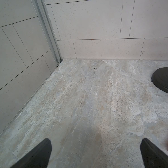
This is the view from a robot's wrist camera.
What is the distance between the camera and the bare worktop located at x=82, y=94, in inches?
10.9 in.
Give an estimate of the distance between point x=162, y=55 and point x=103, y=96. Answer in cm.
31.2 cm.
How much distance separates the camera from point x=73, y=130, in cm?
20.6 cm.
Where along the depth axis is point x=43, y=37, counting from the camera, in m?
0.424 m.
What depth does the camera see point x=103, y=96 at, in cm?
25.6 cm.
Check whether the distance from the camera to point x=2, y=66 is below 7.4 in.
No.
